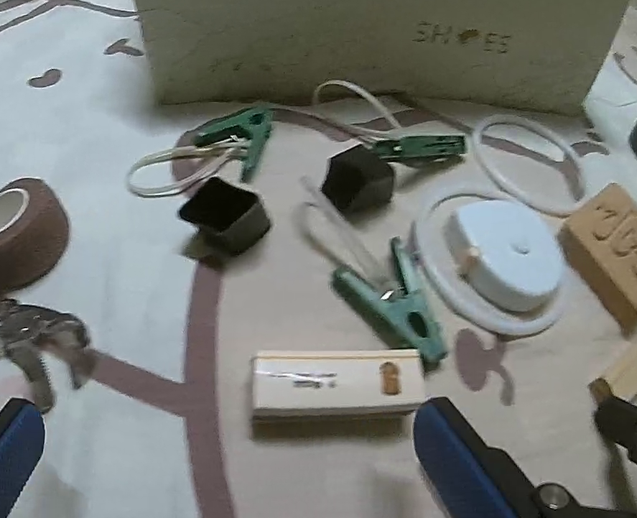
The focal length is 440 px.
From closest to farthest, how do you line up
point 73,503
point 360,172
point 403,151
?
1. point 73,503
2. point 360,172
3. point 403,151

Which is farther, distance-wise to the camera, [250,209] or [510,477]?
[250,209]

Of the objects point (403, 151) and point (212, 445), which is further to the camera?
point (403, 151)

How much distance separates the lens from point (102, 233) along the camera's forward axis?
17.5cm

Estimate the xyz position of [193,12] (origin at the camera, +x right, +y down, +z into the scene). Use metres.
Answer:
(-0.058, -0.128, 0.195)

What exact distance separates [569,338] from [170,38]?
0.799 feet

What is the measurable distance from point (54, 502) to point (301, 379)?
92 millimetres

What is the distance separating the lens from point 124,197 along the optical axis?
189 mm

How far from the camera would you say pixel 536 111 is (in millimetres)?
273

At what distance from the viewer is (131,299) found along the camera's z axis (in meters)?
0.158

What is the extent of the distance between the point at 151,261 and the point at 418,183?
0.131 m

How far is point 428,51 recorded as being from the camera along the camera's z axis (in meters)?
0.231

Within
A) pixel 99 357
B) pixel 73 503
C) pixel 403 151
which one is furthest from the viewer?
pixel 403 151

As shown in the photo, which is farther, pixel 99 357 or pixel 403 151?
pixel 403 151

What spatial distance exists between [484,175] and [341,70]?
3.89 inches

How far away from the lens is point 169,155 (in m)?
0.208

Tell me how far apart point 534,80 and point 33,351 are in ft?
1.040

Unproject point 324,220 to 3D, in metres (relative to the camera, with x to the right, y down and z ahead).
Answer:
(0.003, -0.016, 0.191)

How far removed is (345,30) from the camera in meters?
0.216

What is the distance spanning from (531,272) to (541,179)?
0.281 ft

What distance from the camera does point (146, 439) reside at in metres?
0.128

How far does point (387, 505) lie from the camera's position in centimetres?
12.7

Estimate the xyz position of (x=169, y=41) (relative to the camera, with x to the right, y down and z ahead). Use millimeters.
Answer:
(-75, -119, 207)
